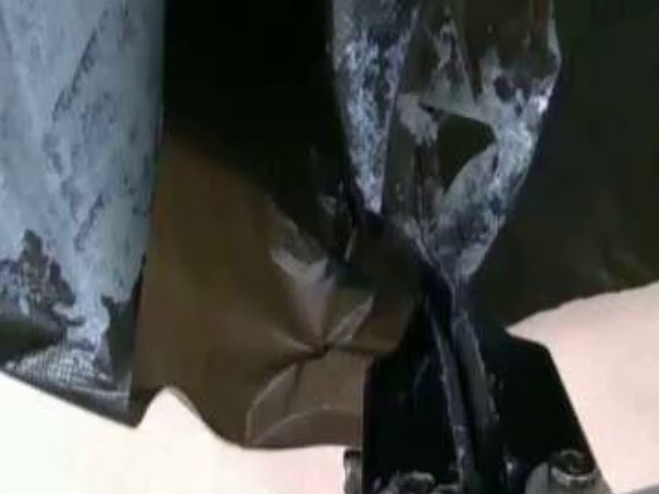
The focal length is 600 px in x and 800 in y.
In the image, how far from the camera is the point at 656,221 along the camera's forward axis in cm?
25.6

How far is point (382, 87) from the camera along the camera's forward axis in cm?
12.4

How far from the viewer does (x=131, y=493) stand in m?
0.50

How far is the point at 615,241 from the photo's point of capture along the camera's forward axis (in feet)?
0.87

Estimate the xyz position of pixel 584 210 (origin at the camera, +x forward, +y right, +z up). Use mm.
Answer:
(259, 113, 12)

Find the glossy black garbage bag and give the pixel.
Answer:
(435,123)

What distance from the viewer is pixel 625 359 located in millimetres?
374

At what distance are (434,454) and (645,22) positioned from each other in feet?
0.56

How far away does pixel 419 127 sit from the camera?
0.12 meters

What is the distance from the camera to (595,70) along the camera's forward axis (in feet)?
0.73

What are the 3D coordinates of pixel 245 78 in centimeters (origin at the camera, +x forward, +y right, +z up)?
(23.7, -3.2, 4.8)

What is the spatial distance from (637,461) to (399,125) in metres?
0.40

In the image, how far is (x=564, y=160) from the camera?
247 mm
